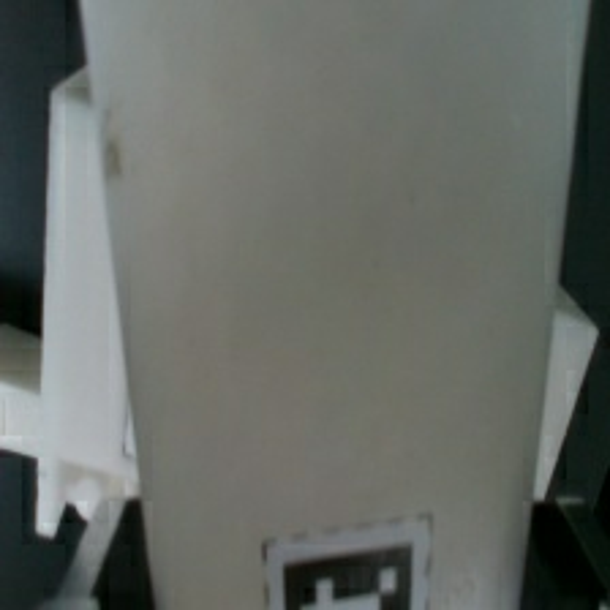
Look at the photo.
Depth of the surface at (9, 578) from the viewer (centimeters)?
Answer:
25.4 centimeters.
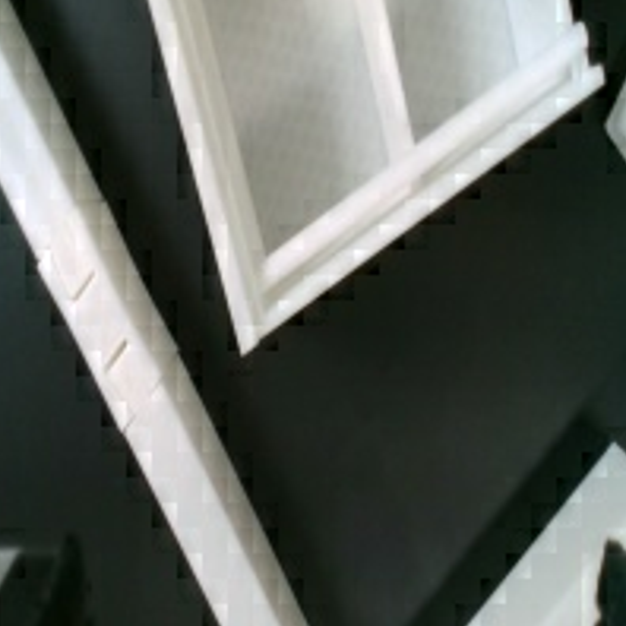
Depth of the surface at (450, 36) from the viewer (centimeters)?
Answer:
22.1 centimeters.
